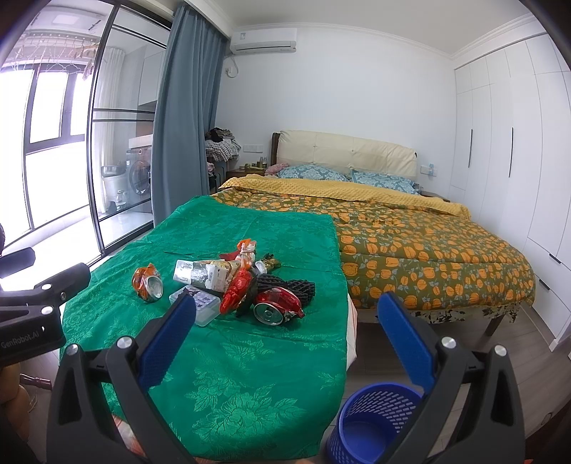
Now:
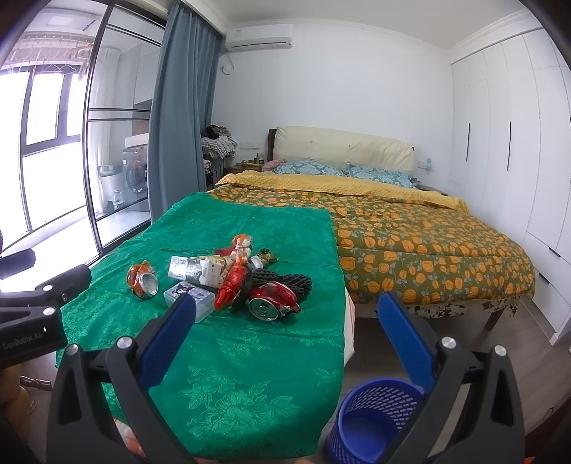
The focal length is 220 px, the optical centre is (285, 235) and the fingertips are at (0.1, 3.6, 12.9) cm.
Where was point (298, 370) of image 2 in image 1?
[301, 374]
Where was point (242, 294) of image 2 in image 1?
[247, 299]
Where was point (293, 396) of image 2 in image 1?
[297, 398]
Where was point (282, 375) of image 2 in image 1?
[286, 378]
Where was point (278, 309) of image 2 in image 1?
[283, 314]
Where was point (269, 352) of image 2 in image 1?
[274, 355]
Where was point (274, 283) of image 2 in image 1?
[279, 288]
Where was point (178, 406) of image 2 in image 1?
[184, 408]
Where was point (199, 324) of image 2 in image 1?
[205, 328]
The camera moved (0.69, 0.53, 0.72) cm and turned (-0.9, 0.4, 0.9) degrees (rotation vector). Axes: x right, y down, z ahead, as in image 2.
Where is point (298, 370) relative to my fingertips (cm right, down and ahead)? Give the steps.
Match in image 1: (301, 374)
Lens distortion: too large to triangulate
Depth by eye ≈ 26.5 cm
Right of the camera ≈ 1.8 cm
Down from the camera ≈ 18.8 cm
From the fingertips = (right, down, depth) − fingertips = (1.8, 18.8, 26.5) − (0.1, 3.6, 12.9) = (1.7, 15.2, 13.6) cm
Between the fingers? no
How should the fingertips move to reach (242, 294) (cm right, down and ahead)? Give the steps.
Match in image 1: (247, 299)
Lens distortion: small
With the camera's turn undone = (247, 299) rotated by (0.9, -0.4, -0.9) degrees = (247, 296)
Parallax in x = 247 − 242 = 5 px, too small to triangulate
Depth by eye ≈ 36.0 cm
Right of the camera ≈ -7.3 cm
Down from the camera ≈ 10.1 cm
From the fingertips = (right, down, depth) − fingertips = (-7.3, 10.1, 36.0) − (0.1, 3.6, 12.9) = (-7.4, 6.5, 23.1) cm
Between the fingers? no
